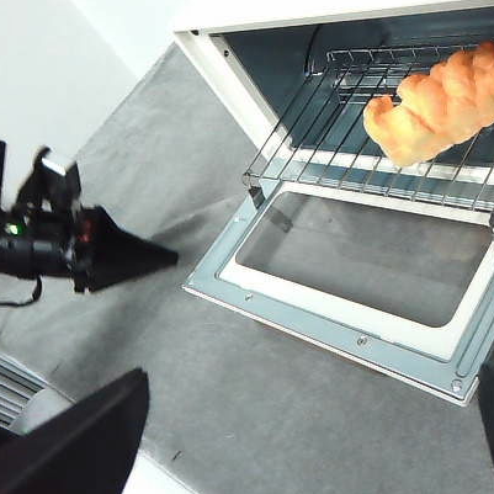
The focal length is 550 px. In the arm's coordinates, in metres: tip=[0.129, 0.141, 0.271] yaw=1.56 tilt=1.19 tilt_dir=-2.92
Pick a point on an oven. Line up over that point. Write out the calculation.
Oven: pixel (392, 265)
Going straight down, the gripper lands: below the image
Offset right in the image ~ -0.061 m
Offset up in the image ~ 0.251 m
Image right, in the arm's axes = (cos(yaw), sin(yaw)) = (cos(1.56), sin(1.56)) = (0.011, 1.000)
Image up, in the arm's axes = (-sin(yaw), cos(yaw)) = (-1.000, 0.011)
Move = offset right * image right + offset up * image up = -0.061 * (0.011, 1.000) + 0.251 * (-1.000, 0.011) = (-0.252, -0.058) m
Target = tip + move = (0.129, 0.141) + (-0.252, -0.058) = (-0.123, 0.083) m
Length of the move = sqrt((-0.252)**2 + (-0.058)**2) = 0.259 m
Lined up already (within 0.02 m)? 0.259 >= 0.02, so no
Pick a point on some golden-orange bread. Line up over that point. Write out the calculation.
Golden-orange bread: pixel (466, 93)
Going straight down, the gripper lands: below the image
Offset right in the image ~ 0.045 m
Offset up in the image ~ 0.258 m
Image right, in the arm's axes = (cos(yaw), sin(yaw)) = (cos(1.56), sin(1.56)) = (0.011, 1.000)
Image up, in the arm's axes = (-sin(yaw), cos(yaw)) = (-1.000, 0.011)
Move = offset right * image right + offset up * image up = 0.045 * (0.011, 1.000) + 0.258 * (-1.000, 0.011) = (-0.258, 0.048) m
Target = tip + move = (0.129, 0.141) + (-0.258, 0.048) = (-0.129, 0.189) m
Length of the move = sqrt((-0.258)**2 + 0.048**2) = 0.262 m
Lined up already (within 0.02 m)? 0.262 >= 0.02, so no
